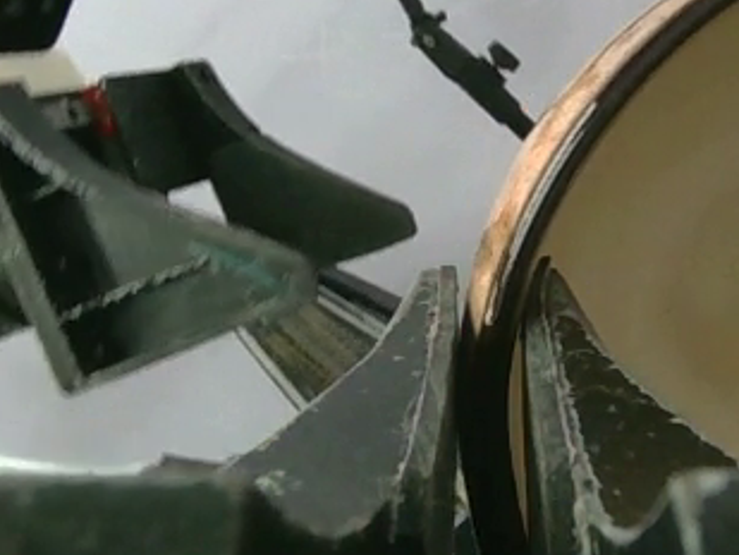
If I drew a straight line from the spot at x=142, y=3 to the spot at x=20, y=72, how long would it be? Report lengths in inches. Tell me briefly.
I'd say 15.4 inches.
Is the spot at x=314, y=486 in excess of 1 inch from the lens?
yep
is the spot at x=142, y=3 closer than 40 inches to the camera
yep
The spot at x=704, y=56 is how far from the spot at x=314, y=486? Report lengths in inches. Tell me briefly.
Close to 3.9 inches.
